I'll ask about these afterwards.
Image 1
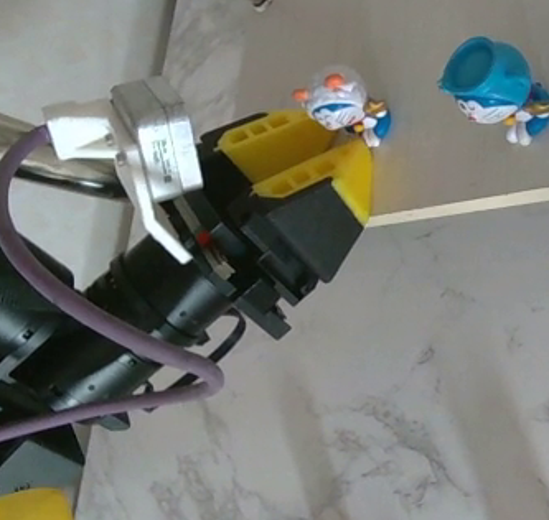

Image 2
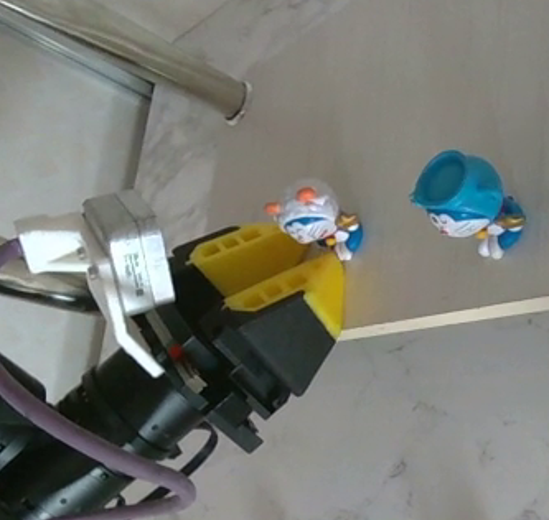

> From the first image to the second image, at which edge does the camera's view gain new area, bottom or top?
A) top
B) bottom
A) top
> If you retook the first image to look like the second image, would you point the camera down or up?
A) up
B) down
A) up
